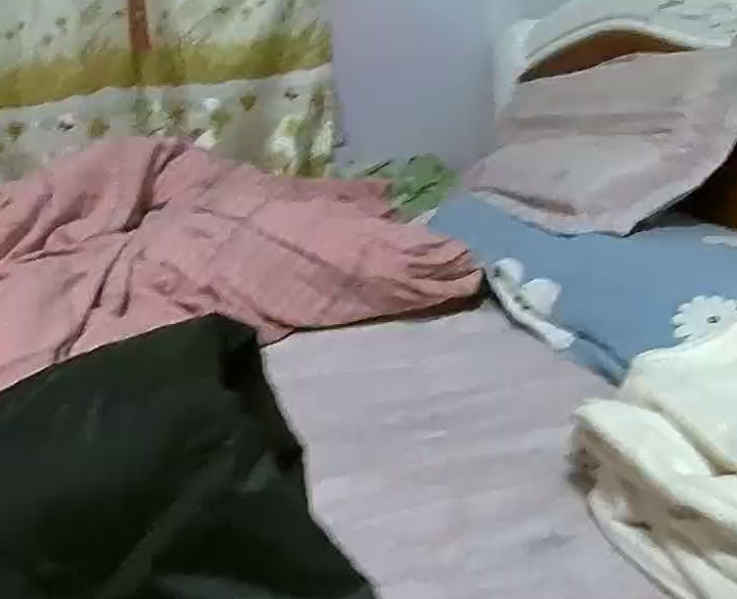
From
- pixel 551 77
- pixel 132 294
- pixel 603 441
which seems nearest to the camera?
pixel 603 441

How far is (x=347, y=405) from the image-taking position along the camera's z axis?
442 mm

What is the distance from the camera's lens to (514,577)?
254 millimetres

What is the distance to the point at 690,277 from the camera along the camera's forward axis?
0.491m

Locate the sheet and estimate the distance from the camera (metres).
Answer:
(501, 475), 0.339 metres

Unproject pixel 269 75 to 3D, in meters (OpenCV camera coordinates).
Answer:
(-0.190, -0.458, 1.197)

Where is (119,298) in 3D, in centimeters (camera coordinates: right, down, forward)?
(-22.5, -0.8, 54.3)

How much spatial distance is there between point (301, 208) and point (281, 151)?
0.664 metres

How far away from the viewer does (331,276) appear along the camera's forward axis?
0.574 m

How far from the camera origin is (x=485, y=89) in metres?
1.398

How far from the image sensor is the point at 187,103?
3.790 ft

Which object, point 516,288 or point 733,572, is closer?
point 733,572

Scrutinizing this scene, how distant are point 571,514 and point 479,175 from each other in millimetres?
696

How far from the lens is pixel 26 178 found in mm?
723

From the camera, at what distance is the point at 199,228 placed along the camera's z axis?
60.4 cm

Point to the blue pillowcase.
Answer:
(615, 280)

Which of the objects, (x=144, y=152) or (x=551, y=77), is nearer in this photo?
(x=144, y=152)

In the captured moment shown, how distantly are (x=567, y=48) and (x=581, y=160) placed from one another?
53.4 centimetres

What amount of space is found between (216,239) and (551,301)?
31.9 centimetres
